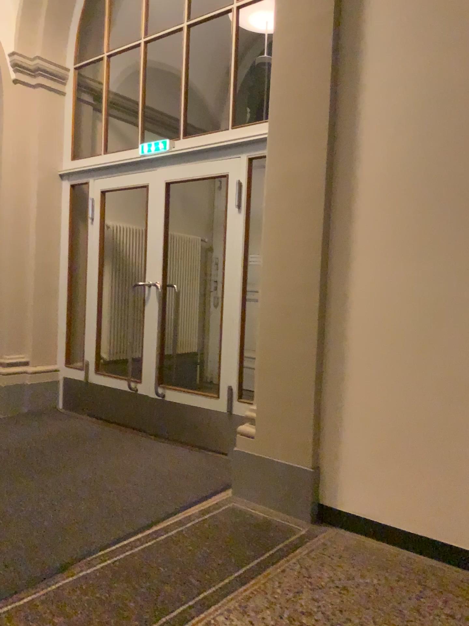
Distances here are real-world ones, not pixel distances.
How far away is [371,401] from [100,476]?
1.74m

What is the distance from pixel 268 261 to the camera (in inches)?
115

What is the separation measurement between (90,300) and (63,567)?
9.38 feet

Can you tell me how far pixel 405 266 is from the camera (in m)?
2.55

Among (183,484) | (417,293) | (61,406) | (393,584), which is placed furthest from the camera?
(61,406)

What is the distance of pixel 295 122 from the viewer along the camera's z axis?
111 inches

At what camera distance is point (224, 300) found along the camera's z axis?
3.83 m

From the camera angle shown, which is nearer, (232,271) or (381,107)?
(381,107)

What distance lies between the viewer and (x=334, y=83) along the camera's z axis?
2.75 metres

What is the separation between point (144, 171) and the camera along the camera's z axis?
4.31m

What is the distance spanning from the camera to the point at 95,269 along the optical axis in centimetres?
473

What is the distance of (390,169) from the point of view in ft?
8.47

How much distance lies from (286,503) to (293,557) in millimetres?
479

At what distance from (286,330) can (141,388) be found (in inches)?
75.4

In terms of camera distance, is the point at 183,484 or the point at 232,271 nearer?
the point at 183,484

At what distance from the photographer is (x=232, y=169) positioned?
12.4 ft

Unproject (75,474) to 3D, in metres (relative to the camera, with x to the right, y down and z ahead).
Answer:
(-0.99, 1.05, 3.24)

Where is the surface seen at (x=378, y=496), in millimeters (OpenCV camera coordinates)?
(732, 959, 2617)

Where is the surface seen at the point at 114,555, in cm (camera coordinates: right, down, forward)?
(-53, 112, 234)

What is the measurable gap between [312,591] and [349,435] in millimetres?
827

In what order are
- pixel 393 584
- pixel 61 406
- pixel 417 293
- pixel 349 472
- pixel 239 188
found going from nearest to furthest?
pixel 393 584 → pixel 417 293 → pixel 349 472 → pixel 239 188 → pixel 61 406

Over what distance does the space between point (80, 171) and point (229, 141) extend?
1.74 metres
